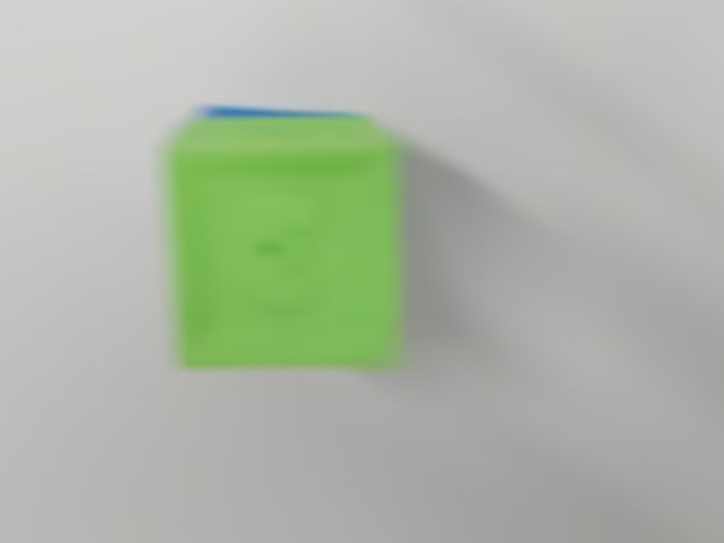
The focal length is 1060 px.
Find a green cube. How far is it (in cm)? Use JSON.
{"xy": [285, 198], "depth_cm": 24.6}
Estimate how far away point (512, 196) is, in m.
0.35
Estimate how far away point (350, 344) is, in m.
0.25
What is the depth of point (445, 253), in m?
0.35
